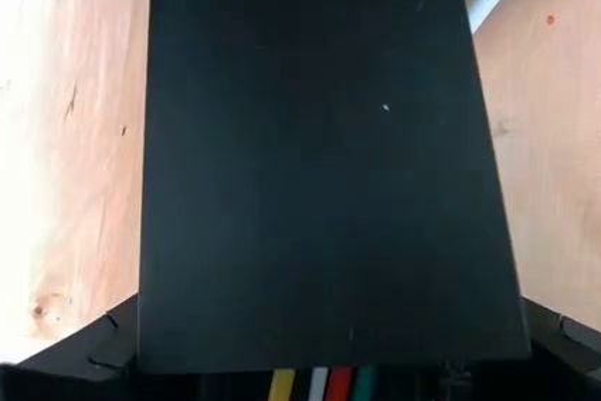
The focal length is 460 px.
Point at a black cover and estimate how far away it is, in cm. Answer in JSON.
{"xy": [326, 247], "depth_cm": 6.5}
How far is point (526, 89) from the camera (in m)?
0.115
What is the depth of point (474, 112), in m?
0.070
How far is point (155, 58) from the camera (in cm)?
7.4
